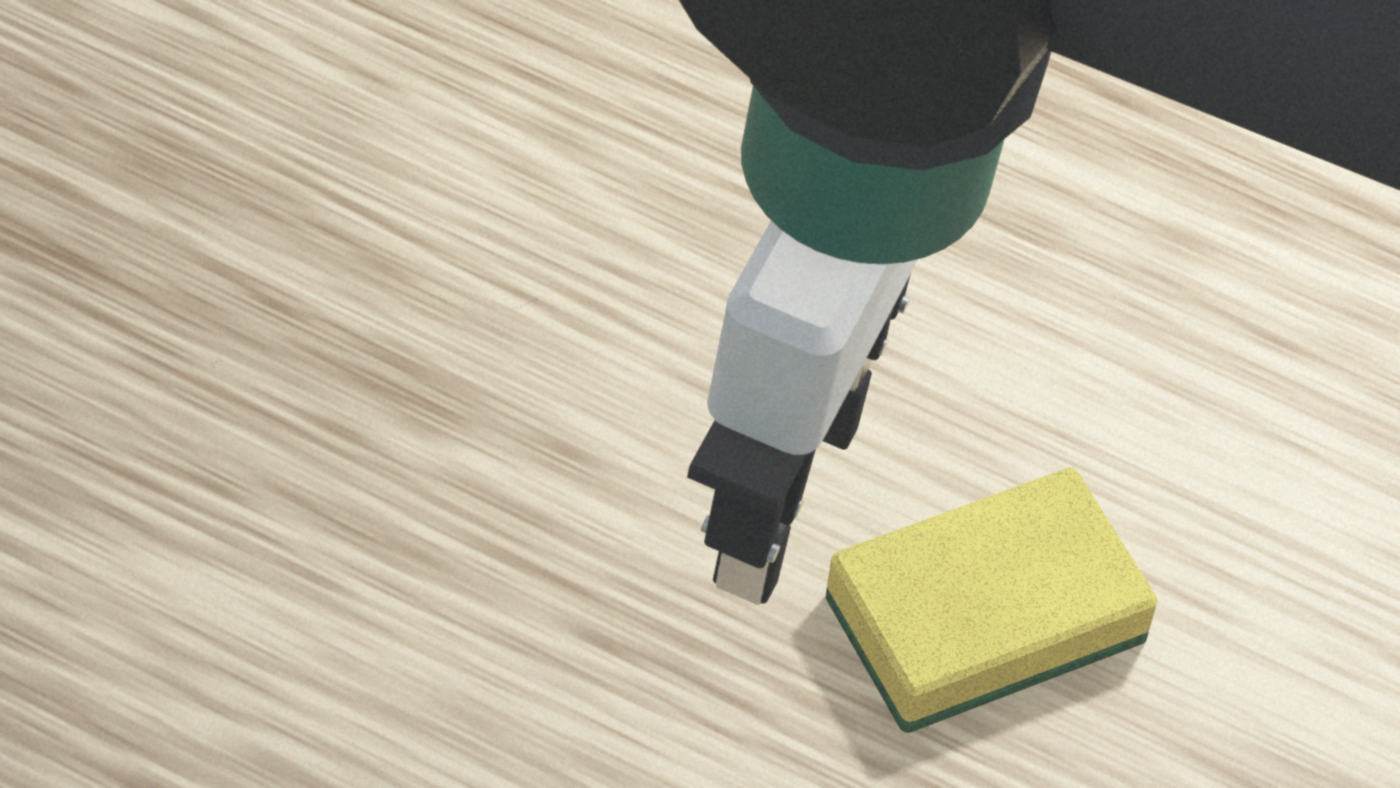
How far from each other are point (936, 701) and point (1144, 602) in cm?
7.6

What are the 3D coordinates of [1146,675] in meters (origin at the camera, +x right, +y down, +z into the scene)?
(0.146, 0.092, 1.309)

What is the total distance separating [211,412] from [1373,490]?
39.4cm

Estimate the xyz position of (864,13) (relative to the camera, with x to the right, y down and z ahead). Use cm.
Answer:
(3.3, -7.7, 81.2)

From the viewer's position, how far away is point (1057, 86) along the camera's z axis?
1.456m

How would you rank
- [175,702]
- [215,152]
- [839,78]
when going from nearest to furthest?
[839,78], [175,702], [215,152]

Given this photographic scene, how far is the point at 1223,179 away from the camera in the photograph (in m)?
1.435

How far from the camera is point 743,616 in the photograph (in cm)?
131.4

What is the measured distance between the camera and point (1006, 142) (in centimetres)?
143.9

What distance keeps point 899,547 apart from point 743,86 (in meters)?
0.222

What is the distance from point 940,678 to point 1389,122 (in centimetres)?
52.6

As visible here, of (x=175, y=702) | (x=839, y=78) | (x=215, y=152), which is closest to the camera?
(x=839, y=78)

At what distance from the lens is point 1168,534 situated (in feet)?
4.406

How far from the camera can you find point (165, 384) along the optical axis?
1.355 meters

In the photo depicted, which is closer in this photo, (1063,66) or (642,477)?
(642,477)

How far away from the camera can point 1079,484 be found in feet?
4.335

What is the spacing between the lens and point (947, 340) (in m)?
1.385

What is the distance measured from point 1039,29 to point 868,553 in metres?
0.517

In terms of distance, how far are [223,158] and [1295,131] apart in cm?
68.8

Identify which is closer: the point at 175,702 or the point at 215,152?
the point at 175,702

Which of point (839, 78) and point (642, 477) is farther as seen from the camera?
point (642, 477)

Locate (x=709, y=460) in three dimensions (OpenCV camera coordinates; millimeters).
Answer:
(2, 16, 936)

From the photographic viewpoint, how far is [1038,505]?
1315 millimetres
